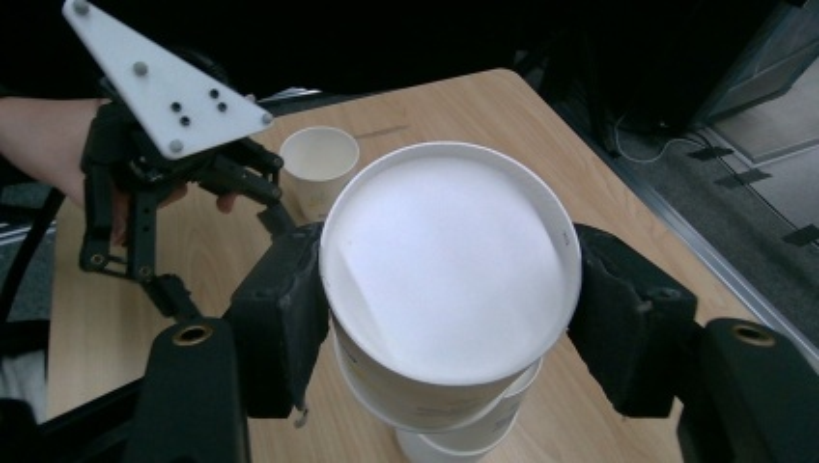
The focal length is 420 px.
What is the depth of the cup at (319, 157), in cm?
40.9
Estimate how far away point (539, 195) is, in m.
0.09
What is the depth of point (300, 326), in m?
0.07
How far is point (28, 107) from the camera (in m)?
0.26
